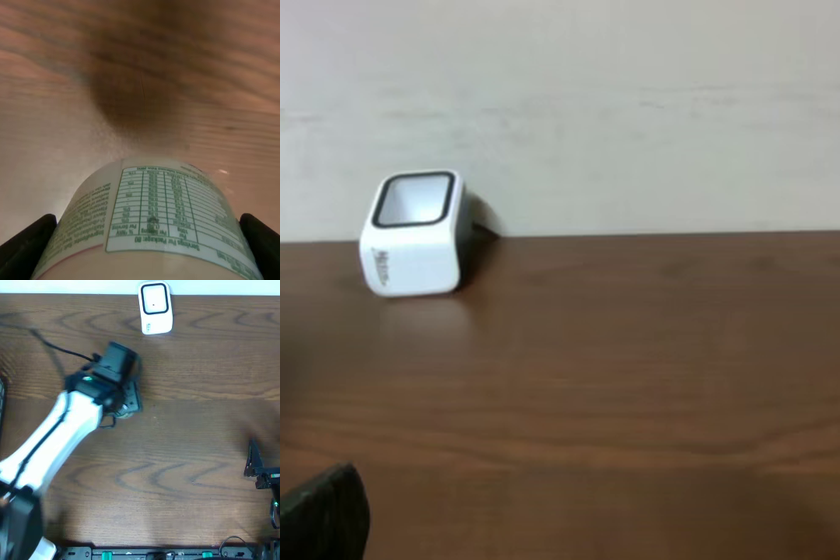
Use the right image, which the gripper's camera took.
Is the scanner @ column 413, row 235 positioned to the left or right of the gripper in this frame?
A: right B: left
B: left
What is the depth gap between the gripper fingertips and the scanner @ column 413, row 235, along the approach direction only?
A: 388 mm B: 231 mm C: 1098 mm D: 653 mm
A: 388 mm
